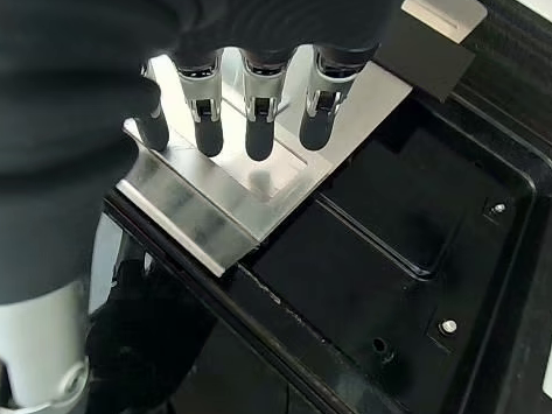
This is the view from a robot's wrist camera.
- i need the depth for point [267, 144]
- 18.1 cm
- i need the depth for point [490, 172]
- 25.4 cm
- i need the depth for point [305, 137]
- 17.8 cm
